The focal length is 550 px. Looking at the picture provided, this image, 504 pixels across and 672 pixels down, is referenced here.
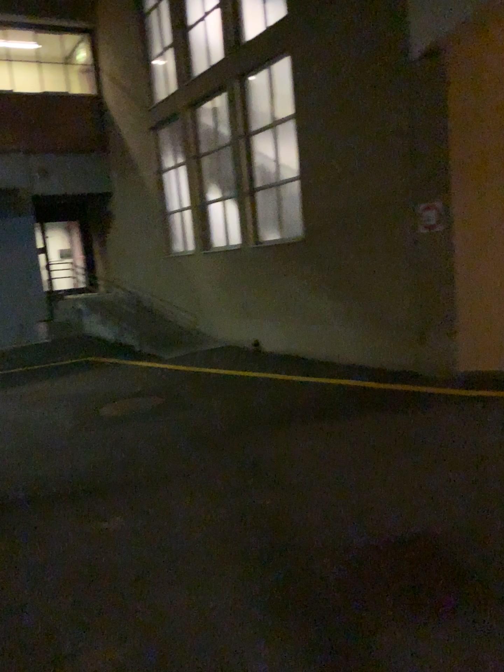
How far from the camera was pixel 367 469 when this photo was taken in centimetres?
393

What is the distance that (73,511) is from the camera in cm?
377

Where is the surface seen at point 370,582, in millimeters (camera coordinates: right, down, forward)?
(559, 1191, 2600)

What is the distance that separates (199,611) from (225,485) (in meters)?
1.44

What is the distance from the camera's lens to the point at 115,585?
110 inches

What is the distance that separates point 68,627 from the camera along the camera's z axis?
248 cm

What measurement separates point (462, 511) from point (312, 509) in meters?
0.87

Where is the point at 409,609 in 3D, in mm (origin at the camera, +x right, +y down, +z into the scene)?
(680, 1202, 2379)

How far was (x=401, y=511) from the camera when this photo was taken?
327 centimetres

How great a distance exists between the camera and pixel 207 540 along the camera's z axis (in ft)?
10.3

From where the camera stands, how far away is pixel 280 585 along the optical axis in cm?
263

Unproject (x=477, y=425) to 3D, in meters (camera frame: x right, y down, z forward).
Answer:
(1.88, 0.80, 4.61)

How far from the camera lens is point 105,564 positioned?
3.01 m

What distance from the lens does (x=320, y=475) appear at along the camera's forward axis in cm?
394
